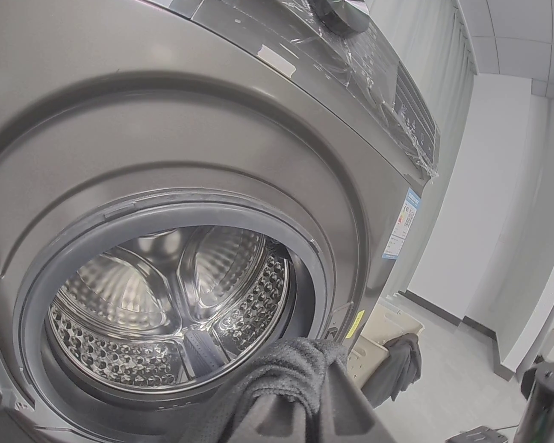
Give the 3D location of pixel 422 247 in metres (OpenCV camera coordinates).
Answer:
(1.528, 0.261, 2.016)

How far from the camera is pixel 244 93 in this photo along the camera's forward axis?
0.135 m

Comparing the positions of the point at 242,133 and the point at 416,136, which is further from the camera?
the point at 416,136

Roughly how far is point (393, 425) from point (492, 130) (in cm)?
276.6

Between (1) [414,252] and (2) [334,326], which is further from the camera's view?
(1) [414,252]

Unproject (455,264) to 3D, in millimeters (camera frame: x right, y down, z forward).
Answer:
(1822, 427, 1802)

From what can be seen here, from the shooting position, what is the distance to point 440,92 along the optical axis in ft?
4.331

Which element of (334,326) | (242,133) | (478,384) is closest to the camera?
(242,133)

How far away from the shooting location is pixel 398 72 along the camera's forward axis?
0.682ft

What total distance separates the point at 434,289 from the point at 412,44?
224.0 cm

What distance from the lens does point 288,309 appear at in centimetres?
32.6

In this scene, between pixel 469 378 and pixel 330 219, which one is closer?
pixel 330 219

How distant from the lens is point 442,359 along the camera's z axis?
106.9 cm

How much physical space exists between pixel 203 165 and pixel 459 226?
8.347ft

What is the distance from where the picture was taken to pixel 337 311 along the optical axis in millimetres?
304

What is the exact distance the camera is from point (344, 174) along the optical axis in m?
0.210

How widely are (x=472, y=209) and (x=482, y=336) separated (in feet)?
4.626

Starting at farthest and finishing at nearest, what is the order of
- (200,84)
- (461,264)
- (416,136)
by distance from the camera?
(461,264), (416,136), (200,84)

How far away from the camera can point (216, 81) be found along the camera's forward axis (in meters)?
0.123

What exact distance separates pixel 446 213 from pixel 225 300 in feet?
7.797

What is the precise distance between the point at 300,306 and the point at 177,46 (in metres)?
0.303

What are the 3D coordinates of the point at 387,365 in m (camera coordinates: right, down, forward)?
(0.292, 0.396, 0.482)

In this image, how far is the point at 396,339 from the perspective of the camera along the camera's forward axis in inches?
24.72
